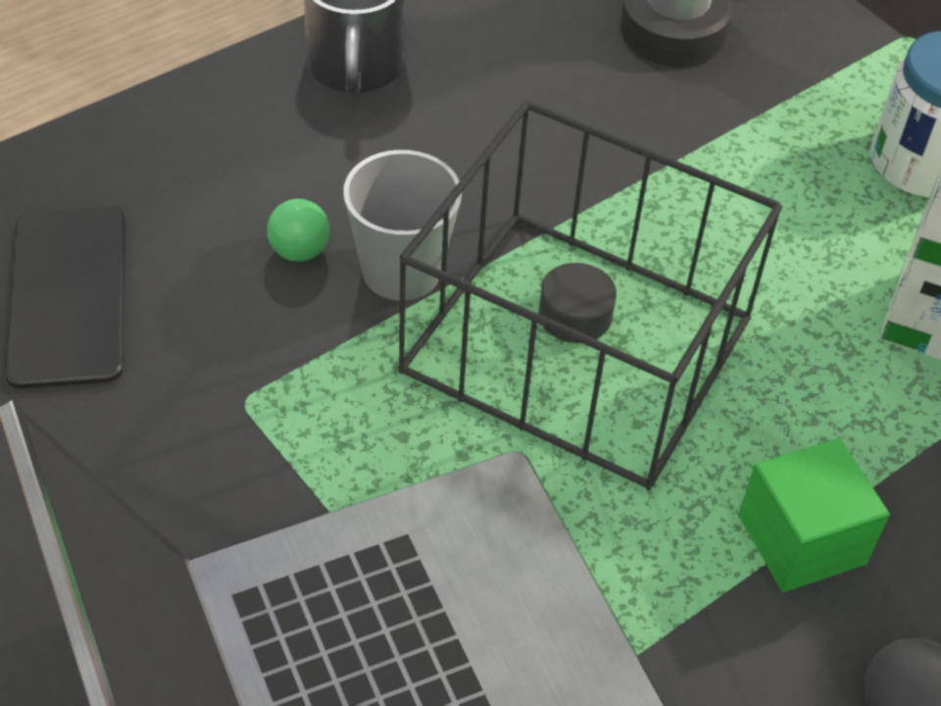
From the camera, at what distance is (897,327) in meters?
1.058

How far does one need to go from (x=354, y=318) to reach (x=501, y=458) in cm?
15.7

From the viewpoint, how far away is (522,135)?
3.482 feet

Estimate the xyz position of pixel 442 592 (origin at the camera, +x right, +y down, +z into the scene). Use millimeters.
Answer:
(-16, 141, 920)

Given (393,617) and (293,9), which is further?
(293,9)

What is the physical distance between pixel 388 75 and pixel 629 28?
0.196 metres

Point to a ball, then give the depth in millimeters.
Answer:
[298,229], 1063 millimeters

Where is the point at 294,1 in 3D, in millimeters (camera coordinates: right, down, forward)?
(-297, -594, 2648)

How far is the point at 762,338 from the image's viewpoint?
106.9cm

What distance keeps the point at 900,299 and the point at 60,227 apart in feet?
1.890

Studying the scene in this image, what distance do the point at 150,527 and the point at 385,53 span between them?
460 millimetres

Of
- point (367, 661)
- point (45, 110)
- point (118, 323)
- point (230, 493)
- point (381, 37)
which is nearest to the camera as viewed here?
point (367, 661)

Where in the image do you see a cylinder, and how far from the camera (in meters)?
[578, 299], 1.047 meters

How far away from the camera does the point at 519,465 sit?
0.979 m

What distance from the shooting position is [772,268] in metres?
1.110

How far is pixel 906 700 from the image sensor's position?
85.2 cm

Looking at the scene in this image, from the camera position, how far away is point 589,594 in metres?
0.924

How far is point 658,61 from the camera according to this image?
1.237m

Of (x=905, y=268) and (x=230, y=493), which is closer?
(x=230, y=493)
